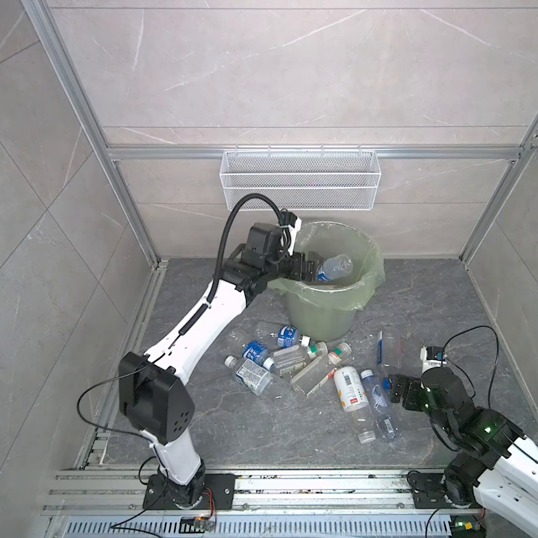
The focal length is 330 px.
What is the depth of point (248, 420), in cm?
85.8
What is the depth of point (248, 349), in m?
0.923
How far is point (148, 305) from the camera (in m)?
1.125
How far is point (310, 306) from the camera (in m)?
0.838
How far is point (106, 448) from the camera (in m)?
0.818
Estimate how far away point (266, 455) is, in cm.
80.7
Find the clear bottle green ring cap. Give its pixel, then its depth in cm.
(286, 362), 90.2 cm
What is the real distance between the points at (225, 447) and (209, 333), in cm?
44.7
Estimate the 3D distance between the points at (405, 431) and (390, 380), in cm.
16.1
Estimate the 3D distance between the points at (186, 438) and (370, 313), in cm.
68.6
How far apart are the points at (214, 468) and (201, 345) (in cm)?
46.9
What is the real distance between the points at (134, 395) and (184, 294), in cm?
68.6
